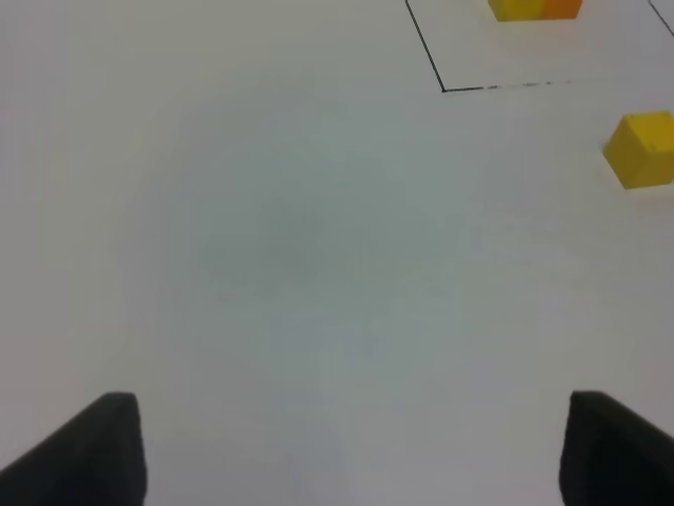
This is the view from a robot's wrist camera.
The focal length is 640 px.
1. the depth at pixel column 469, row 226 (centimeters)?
~42.8 centimeters
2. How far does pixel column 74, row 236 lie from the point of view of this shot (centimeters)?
~41.6 centimeters
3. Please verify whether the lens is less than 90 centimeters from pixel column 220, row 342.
yes
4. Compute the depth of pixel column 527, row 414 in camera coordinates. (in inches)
~13.9 inches
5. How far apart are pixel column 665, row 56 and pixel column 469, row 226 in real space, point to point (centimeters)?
~26.2 centimeters
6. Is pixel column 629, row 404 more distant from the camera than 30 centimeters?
yes
